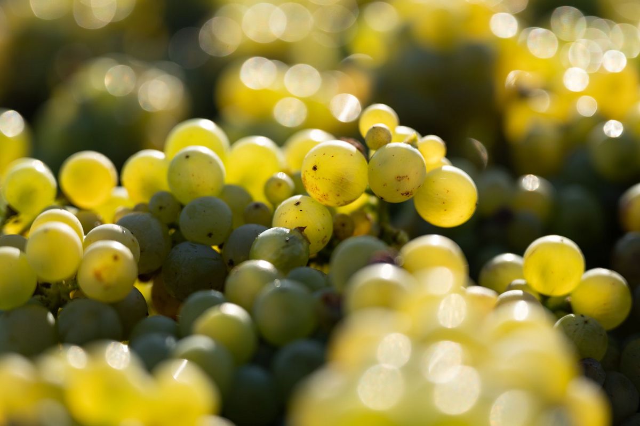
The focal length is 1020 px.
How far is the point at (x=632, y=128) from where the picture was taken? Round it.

28 centimetres

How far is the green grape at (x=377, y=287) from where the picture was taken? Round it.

17 centimetres

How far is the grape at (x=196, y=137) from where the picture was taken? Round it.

24 centimetres

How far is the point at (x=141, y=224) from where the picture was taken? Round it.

22 centimetres

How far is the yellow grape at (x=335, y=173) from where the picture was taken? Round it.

21 centimetres

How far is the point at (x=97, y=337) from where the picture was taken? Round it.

19 centimetres

